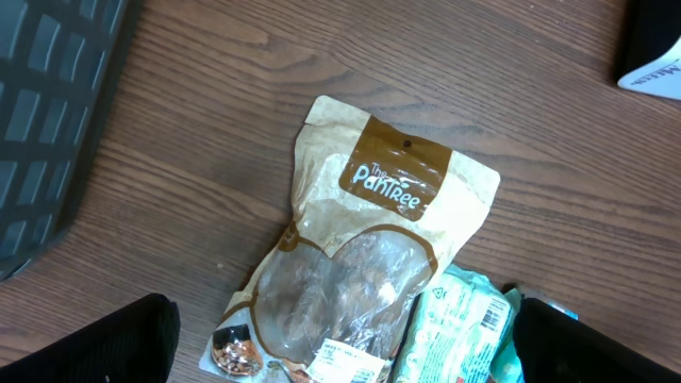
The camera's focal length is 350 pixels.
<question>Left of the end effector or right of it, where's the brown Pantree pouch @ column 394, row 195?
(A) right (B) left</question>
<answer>A</answer>
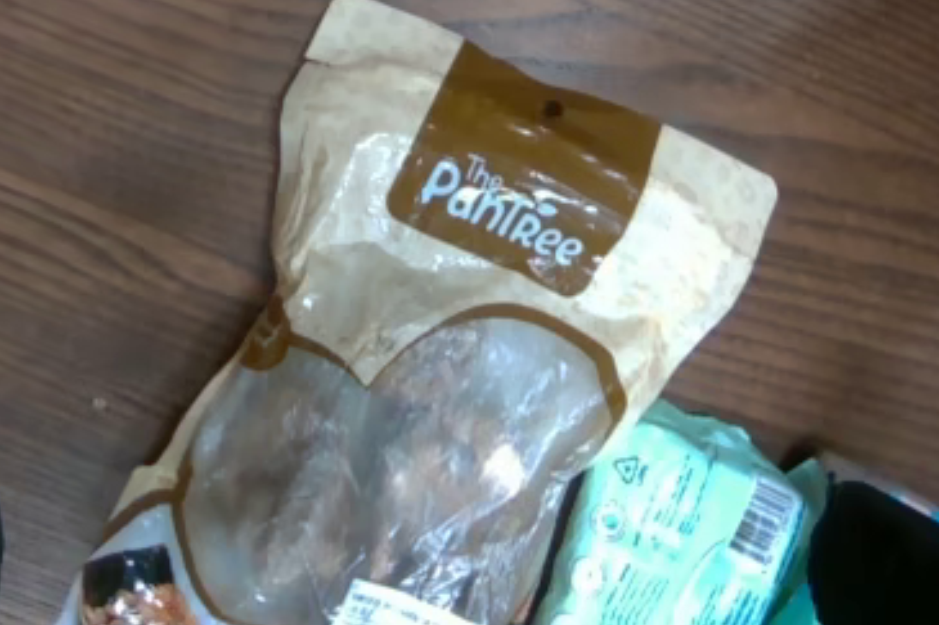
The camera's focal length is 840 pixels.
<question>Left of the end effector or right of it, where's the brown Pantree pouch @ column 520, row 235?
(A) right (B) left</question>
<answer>A</answer>
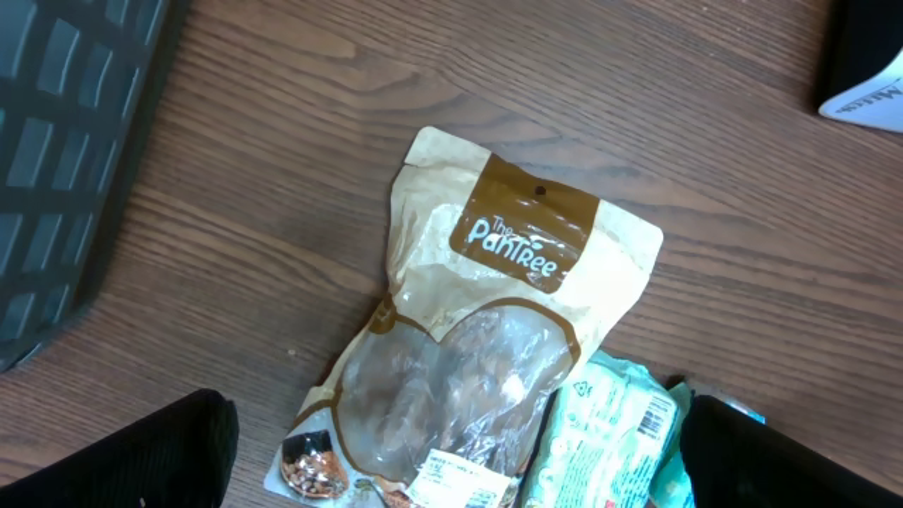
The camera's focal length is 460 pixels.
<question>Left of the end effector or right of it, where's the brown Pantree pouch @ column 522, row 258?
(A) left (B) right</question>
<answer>B</answer>
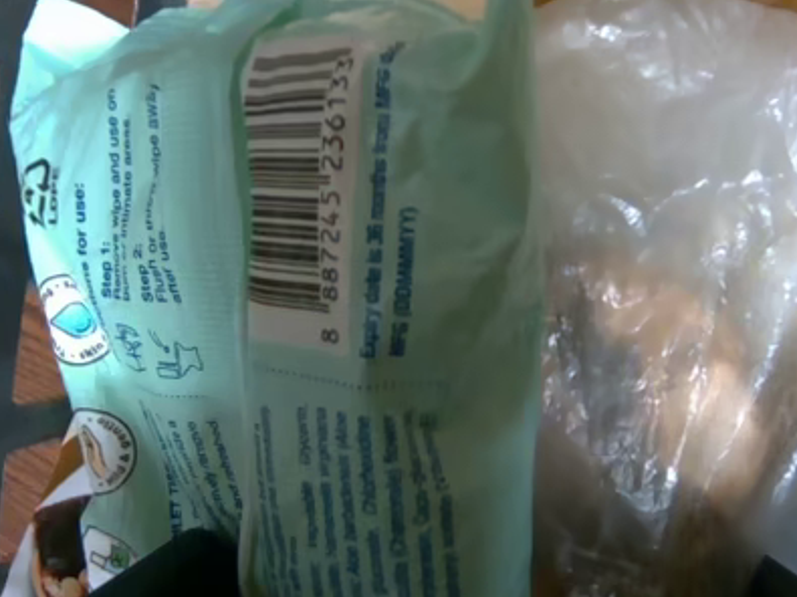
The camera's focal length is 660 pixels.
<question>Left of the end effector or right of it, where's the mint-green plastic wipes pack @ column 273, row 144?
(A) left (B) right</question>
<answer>A</answer>
